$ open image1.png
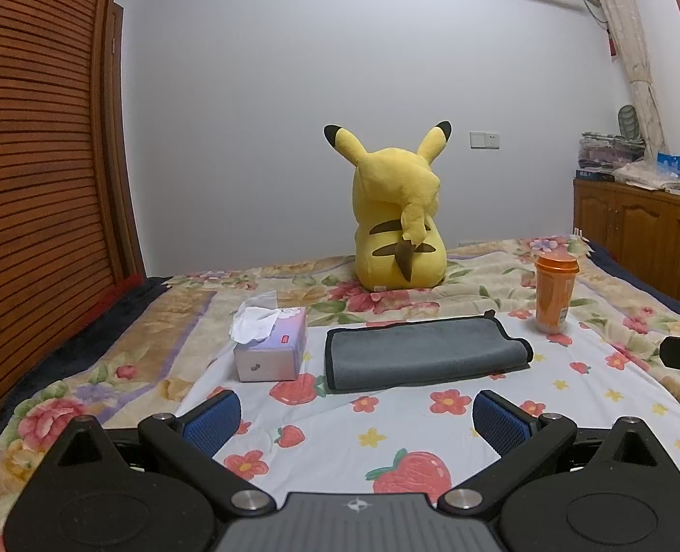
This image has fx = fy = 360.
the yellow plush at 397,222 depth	0.874 metres
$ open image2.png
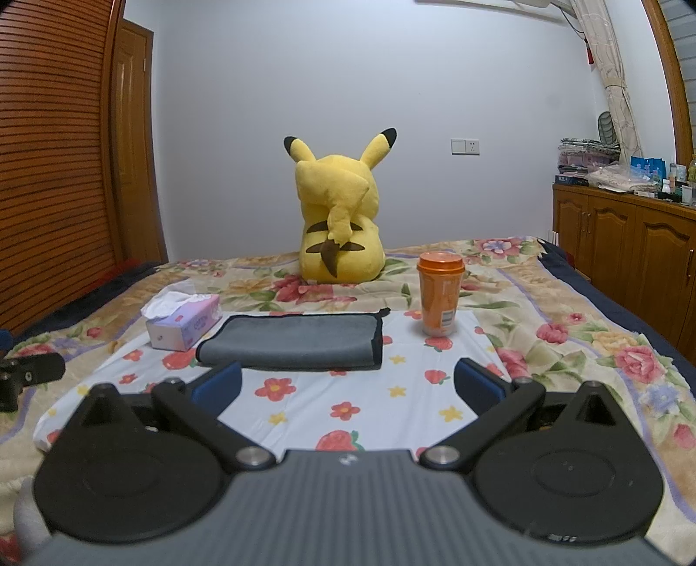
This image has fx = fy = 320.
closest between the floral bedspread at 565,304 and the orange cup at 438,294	The orange cup
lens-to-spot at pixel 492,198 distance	1.763 metres
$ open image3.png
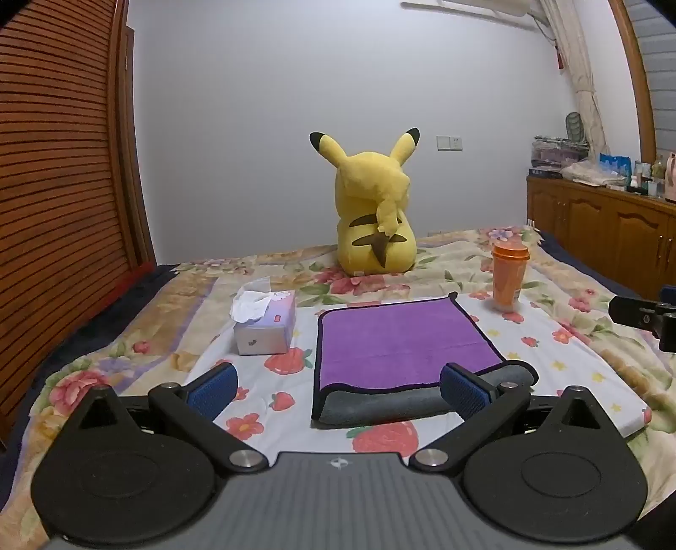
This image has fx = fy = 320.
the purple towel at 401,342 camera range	0.534 metres
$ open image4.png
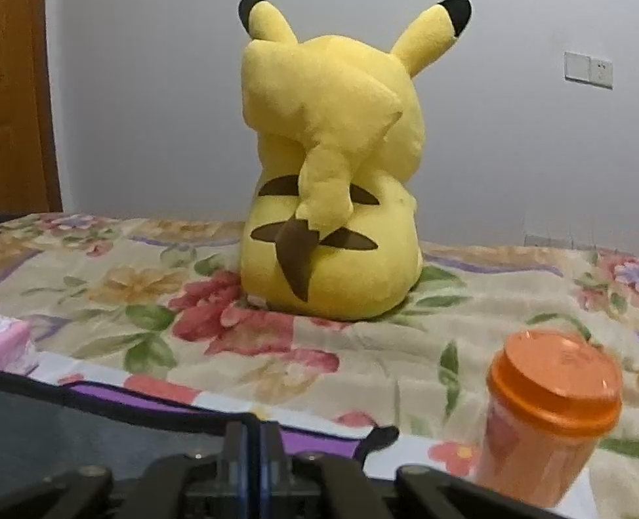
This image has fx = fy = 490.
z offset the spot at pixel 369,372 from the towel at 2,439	0.343 metres
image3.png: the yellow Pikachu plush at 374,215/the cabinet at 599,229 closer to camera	The yellow Pikachu plush
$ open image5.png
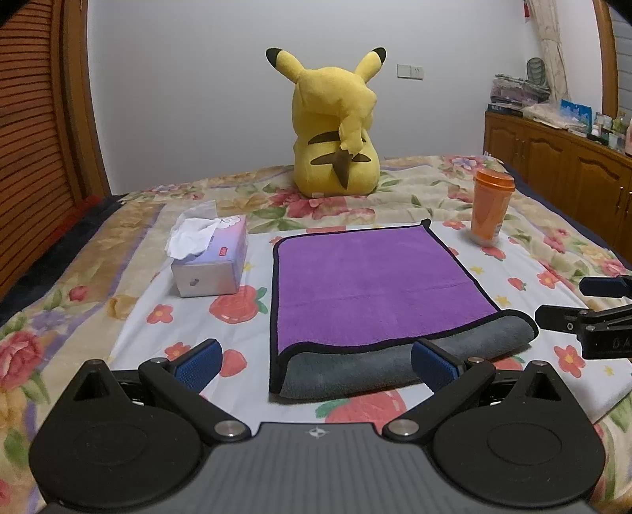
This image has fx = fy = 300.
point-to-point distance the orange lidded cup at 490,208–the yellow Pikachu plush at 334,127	0.433 metres
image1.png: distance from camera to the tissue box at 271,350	0.503 metres
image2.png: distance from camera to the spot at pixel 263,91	1.637 metres
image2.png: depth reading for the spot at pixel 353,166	0.862 metres
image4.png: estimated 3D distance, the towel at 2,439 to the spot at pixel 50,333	0.447 metres
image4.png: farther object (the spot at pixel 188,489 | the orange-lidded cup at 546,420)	The orange-lidded cup at 546,420
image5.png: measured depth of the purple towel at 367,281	0.414 metres
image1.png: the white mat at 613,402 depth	0.357 metres
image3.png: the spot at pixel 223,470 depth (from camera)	0.057 metres
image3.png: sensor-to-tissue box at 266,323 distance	0.518 metres
